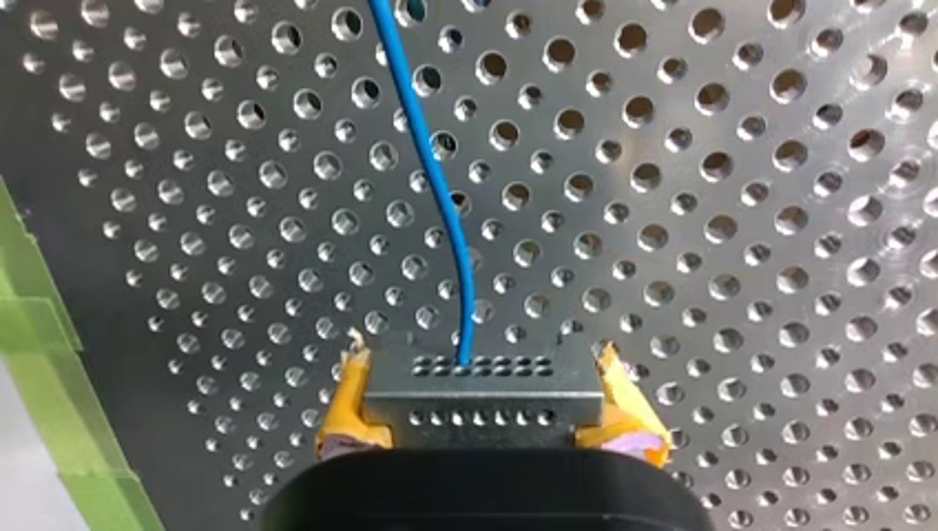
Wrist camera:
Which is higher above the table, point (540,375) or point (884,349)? Point (540,375)
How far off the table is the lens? Approximately 0.202 m
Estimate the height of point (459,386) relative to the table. Approximately 0.110 m
